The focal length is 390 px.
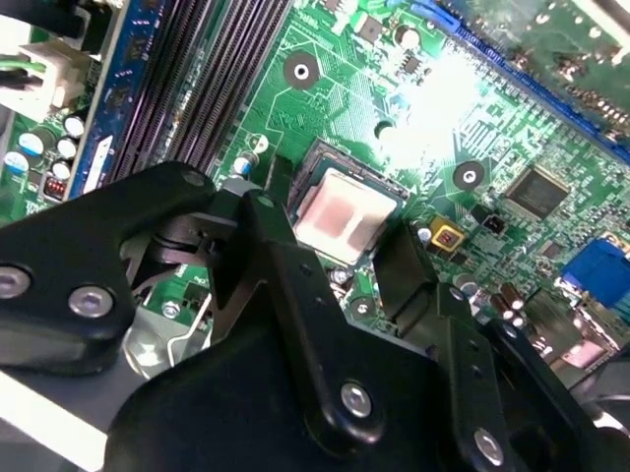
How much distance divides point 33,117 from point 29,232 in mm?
65

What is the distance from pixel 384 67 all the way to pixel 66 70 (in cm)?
9.9

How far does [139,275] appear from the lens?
0.102 meters

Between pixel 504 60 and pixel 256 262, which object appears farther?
pixel 504 60

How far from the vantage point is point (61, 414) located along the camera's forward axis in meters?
0.058

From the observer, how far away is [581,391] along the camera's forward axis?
13.6 centimetres

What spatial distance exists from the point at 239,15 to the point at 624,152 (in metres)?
0.141

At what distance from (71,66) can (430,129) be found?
119 millimetres

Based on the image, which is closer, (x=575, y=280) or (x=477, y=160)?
(x=477, y=160)

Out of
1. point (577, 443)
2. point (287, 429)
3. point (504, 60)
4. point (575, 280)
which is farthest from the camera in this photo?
point (575, 280)

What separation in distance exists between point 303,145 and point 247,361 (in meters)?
0.095

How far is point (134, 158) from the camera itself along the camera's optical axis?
138 mm

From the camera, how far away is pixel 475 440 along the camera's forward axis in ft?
0.226

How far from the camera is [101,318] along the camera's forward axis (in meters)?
0.061

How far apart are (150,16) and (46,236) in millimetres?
72

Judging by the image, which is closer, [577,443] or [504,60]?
[577,443]

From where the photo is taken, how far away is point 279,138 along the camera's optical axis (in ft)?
0.467

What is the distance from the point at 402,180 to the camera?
152 mm

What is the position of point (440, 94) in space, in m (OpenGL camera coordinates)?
(0.044, 0.049, -0.136)

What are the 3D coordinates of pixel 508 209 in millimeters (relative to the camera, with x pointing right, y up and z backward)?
(80, 10, -159)

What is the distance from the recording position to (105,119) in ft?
0.369

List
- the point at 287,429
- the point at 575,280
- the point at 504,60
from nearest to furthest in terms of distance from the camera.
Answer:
the point at 287,429
the point at 504,60
the point at 575,280

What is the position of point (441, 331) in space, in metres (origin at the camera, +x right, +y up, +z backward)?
(0.032, -0.025, -0.099)
